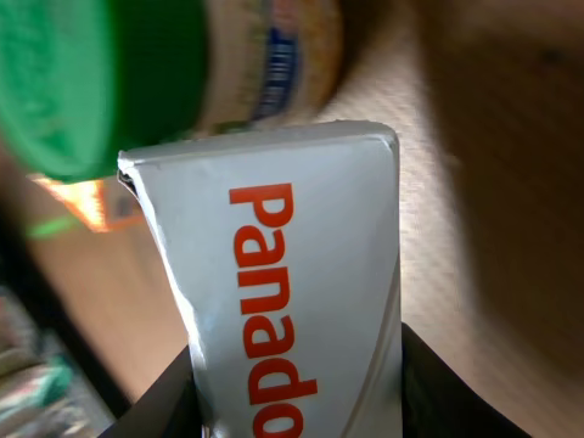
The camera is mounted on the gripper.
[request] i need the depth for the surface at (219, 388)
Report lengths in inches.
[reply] It's about 2.9 inches away.
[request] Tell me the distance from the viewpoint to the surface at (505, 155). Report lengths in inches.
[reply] It's roughly 4.4 inches from the lens.
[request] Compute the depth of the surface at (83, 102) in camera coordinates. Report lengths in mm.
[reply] Roughly 78 millimetres.
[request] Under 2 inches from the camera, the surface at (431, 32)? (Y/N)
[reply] N
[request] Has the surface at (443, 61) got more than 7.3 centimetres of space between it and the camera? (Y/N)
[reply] Y
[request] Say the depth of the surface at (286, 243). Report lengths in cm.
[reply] Estimated at 7.0 centimetres.
